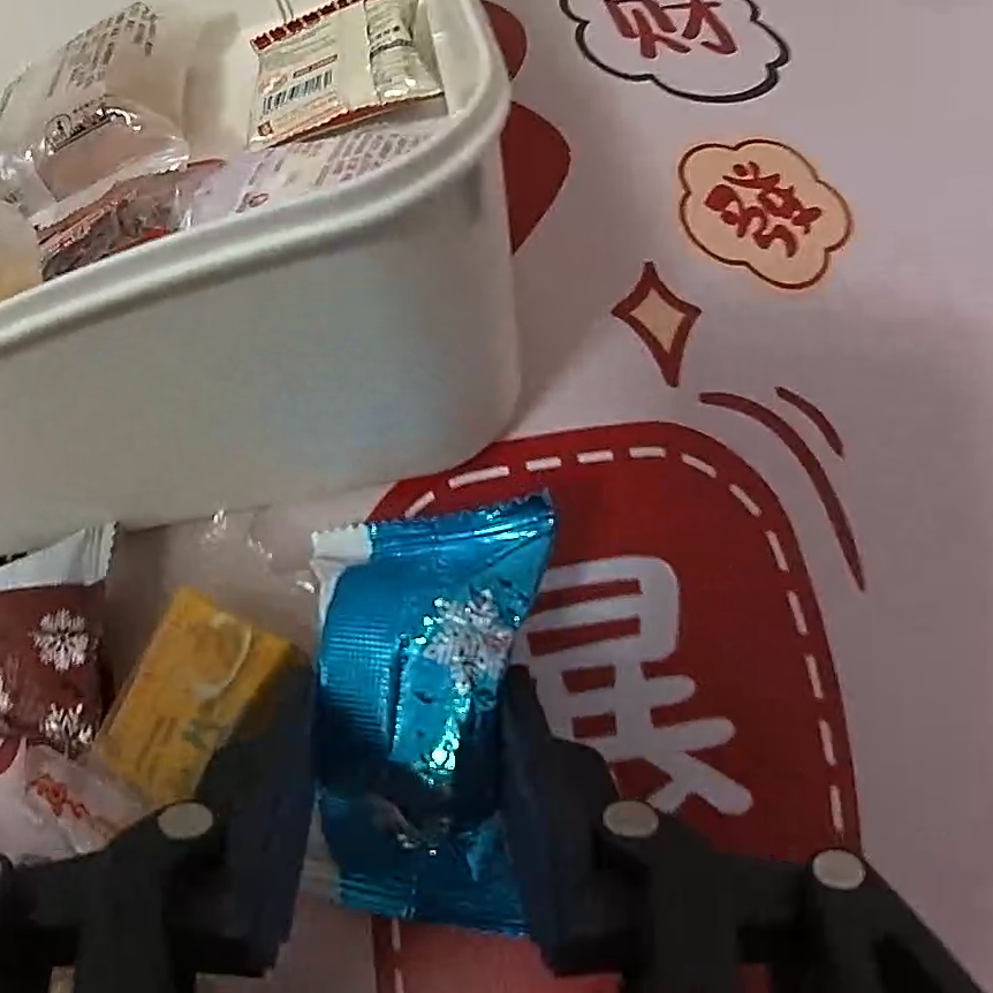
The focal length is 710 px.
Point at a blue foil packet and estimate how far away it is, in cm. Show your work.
Location: (431, 724)
Endpoints: (316, 700), (501, 714)
Size in the image = sqrt((501 - 316)**2 + (714 - 700)**2) = 186 px
Actual size ~ 3.1 cm
Depth = focal length * actual size / size in the image = 710 * 3.1 / 186 = 11.8 cm
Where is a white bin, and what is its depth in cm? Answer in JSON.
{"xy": [218, 389], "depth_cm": 10.8}
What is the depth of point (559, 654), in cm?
13.4
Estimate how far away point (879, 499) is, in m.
0.126
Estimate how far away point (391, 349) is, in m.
0.103
